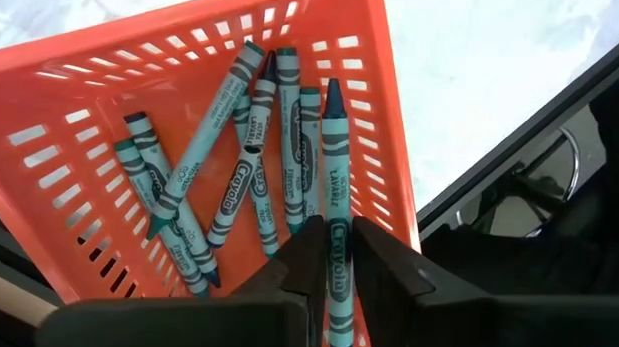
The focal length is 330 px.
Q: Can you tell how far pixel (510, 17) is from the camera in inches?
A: 5.3
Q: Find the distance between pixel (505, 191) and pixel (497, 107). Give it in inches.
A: 2.1
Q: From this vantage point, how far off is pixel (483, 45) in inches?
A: 5.4
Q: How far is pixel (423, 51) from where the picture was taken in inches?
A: 5.2
